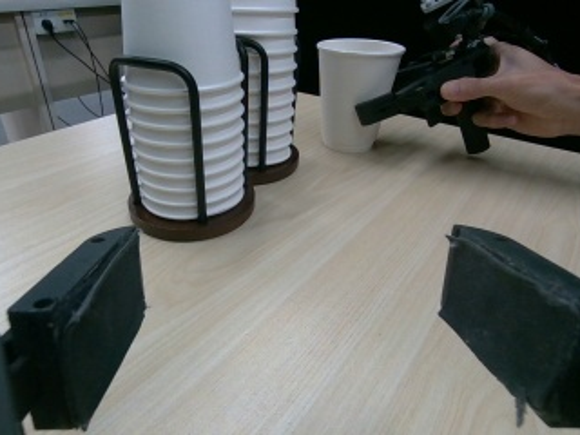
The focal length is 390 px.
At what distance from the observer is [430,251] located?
1.001 feet

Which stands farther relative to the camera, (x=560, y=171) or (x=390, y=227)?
(x=560, y=171)

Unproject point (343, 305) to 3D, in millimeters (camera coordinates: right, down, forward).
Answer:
(33, 55, 251)

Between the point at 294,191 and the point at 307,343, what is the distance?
0.580 feet

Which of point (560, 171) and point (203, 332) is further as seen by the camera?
point (560, 171)

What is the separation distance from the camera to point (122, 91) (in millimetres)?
267

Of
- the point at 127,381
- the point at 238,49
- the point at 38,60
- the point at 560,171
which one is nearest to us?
the point at 127,381

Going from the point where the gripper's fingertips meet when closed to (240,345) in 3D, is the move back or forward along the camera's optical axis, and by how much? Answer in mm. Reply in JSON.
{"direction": "forward", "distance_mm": 106}

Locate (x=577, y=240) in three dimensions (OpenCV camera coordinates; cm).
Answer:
(22.6, 1.8, 32.5)

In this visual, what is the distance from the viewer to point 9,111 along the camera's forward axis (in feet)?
4.906

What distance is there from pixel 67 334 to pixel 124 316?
2.3cm

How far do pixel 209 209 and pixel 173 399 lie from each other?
14.5cm

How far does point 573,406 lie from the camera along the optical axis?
0.226 feet

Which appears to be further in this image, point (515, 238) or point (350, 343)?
point (515, 238)

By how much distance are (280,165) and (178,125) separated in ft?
0.470

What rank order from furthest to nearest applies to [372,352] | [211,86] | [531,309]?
[211,86]
[372,352]
[531,309]

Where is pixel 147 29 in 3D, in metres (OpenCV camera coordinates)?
(-0.088, -0.116, 0.237)

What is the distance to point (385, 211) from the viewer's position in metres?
0.351

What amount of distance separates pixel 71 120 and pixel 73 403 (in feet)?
6.351

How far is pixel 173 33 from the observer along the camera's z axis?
237 millimetres

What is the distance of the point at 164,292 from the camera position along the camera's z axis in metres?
0.250

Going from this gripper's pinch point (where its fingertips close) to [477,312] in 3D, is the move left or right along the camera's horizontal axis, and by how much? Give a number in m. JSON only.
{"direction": "right", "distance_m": 0.039}

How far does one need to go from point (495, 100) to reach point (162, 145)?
320 mm

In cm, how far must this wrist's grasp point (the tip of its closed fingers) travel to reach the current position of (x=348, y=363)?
12.7

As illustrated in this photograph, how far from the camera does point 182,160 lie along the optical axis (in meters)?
0.271

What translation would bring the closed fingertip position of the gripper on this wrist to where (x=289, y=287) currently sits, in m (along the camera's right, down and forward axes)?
(-0.003, 0.039, 0.148)

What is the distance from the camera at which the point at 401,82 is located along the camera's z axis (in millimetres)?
437
